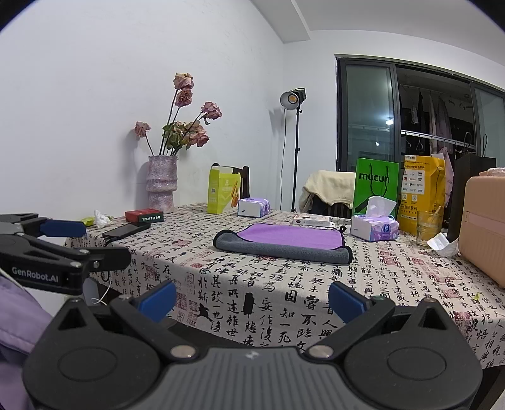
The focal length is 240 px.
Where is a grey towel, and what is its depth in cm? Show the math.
Position in the image: (227, 239)
Endpoints: (214, 238), (352, 257)
Size in the image = √((352 - 214)² + (257 - 238)²) = 139 px
Physical size ≈ 29.3 cm
Depth = focal length × physical size / size in the image = 240 × 29.3 / 139 = 50.6 cm
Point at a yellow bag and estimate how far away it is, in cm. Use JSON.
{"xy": [423, 183], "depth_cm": 70.1}
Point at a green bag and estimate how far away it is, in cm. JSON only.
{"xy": [376, 177], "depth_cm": 80.3}
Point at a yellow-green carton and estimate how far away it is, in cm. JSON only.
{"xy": [223, 183], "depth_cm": 95.2}
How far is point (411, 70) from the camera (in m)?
1.727
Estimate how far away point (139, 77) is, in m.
0.759
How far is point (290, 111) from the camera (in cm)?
206.2
